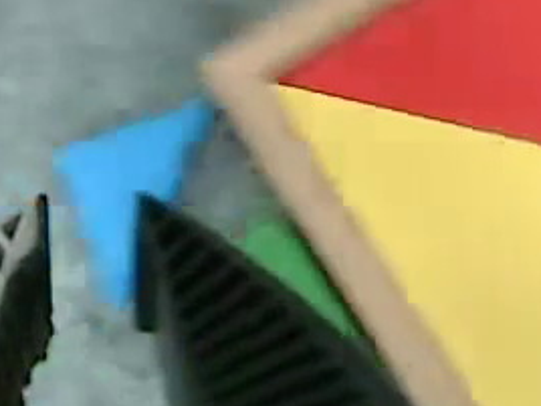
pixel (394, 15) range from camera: 7.3 inches
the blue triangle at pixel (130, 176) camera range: 7.3 inches
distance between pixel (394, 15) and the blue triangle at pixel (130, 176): 2.5 inches
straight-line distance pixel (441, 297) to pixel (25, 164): 3.6 inches
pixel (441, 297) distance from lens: 7.4 inches
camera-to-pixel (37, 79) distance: 7.6 inches
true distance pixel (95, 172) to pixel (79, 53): 1.1 inches
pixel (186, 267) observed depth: 4.7 inches
